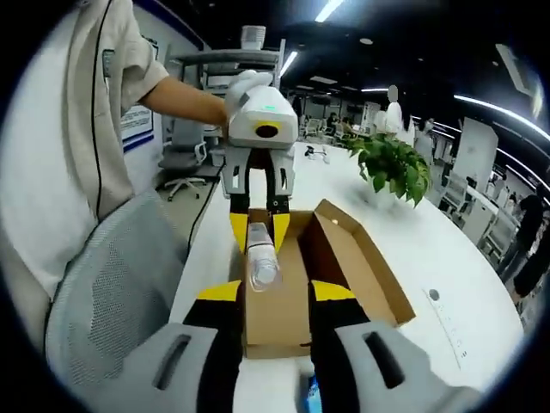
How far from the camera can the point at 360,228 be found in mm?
451

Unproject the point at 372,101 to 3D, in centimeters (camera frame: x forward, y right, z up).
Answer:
(528.5, 362.1, 383.8)

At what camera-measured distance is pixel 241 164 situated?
20.6cm

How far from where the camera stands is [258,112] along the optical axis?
0.154 m

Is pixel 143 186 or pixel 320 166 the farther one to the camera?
pixel 143 186

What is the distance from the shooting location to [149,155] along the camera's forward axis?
1783 mm

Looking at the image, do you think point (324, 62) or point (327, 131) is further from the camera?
point (327, 131)

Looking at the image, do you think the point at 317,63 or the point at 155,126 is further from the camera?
the point at 317,63

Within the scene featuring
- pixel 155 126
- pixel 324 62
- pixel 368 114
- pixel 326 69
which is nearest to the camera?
pixel 155 126

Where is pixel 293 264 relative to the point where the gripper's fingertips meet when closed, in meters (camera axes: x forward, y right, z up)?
(0.252, 0.027, -0.078)

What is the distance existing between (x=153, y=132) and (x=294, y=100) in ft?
16.631

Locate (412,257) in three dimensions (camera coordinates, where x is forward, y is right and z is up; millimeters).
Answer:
(413, 409, -163)

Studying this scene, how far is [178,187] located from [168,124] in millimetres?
898

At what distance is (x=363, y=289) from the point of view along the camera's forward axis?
0.259 metres

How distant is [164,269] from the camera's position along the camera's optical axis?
30.6 centimetres

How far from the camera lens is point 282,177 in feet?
0.706

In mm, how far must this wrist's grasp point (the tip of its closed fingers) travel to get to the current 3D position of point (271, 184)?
122

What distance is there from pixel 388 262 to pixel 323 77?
6.541 metres

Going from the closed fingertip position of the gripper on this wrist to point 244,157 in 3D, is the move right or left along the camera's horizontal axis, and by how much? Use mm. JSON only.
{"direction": "left", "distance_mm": 48}

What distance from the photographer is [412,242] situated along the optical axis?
0.479m

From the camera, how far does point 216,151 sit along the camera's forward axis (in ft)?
7.819

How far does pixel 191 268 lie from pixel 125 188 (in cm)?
20.8

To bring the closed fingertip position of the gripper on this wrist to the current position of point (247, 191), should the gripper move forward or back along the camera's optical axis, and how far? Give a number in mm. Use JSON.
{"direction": "forward", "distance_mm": 79}

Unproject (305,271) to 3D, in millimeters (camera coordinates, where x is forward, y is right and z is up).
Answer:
(364, 63, -145)

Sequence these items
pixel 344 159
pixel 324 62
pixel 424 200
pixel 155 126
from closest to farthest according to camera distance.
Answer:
pixel 424 200, pixel 344 159, pixel 155 126, pixel 324 62

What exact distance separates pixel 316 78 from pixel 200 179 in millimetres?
5419

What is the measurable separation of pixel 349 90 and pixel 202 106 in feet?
23.060
